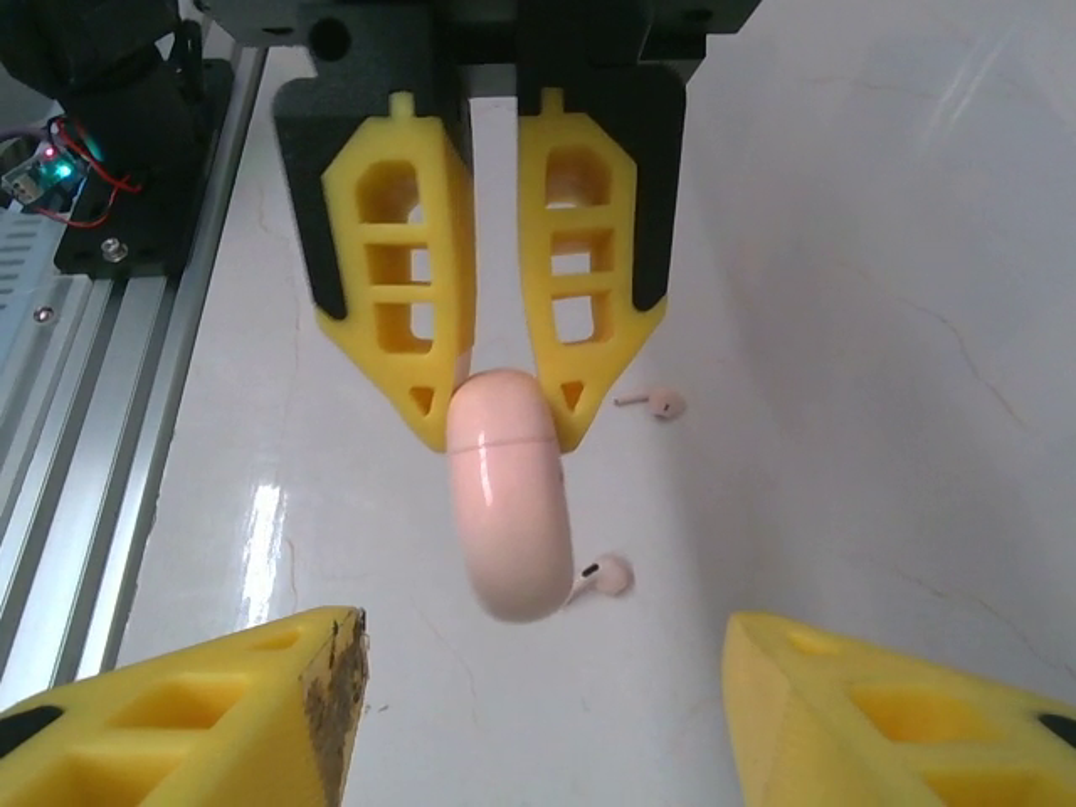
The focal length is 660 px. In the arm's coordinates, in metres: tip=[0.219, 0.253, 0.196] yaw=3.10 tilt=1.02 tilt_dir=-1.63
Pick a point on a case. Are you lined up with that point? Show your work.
Case: pixel (510, 505)
Spot straight below the gripper: (524, 742)
Offset right in the picture ~ -0.005 m
Offset up in the picture ~ 0.022 m
Picture right, in the arm's axes = (cos(yaw), sin(yaw)) = (cos(3.10), sin(3.10)) = (-0.999, 0.042)
Picture up, in the arm's axes = (-sin(yaw), cos(yaw)) = (-0.042, -0.999)
Move = offset right * picture right + offset up * picture up = -0.005 * (-0.999, 0.042) + 0.022 * (-0.042, -0.999) = (0.004, -0.022) m
New position = tip + move = (0.219, 0.253) + (0.004, -0.022) = (0.223, 0.231) m
Distance to move = sqrt(0.004**2 + (-0.022)**2) = 0.022 m
Lined up (within 0.02 m)? 0.022 >= 0.02, so no
